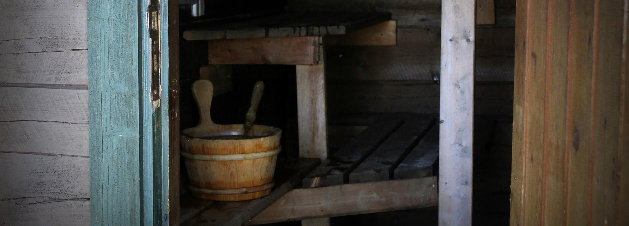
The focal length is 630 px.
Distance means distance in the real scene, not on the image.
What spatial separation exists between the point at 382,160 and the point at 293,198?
60cm

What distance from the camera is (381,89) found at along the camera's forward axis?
4.84 metres

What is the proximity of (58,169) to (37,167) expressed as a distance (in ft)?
0.26

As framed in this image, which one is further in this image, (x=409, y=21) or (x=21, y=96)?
(x=409, y=21)

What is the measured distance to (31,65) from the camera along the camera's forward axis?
2.02 meters

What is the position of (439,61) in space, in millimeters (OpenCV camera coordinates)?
(930, -380, 4695)

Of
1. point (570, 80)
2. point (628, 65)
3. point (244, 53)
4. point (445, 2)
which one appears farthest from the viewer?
point (244, 53)

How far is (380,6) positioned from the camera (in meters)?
4.69

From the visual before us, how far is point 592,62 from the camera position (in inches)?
56.6

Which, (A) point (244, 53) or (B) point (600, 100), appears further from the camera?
(A) point (244, 53)

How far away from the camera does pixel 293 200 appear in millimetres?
3033

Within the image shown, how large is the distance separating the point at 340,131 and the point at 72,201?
2.76 metres

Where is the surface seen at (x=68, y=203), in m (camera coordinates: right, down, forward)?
(-0.80, 0.29, 2.06)

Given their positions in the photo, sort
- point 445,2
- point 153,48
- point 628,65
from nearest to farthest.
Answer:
point 628,65, point 153,48, point 445,2

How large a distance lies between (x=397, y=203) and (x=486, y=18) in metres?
1.98

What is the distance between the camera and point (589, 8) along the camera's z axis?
1.44 meters

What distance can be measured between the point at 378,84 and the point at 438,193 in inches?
69.1

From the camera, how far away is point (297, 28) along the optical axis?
10.4 feet

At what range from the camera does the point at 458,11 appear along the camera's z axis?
8.96 ft

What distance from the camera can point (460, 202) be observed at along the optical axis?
2926 mm

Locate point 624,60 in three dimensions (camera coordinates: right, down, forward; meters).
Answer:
(0.64, -0.11, 1.31)

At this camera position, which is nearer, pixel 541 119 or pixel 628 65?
pixel 628 65

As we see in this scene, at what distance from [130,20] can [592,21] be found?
4.16 ft
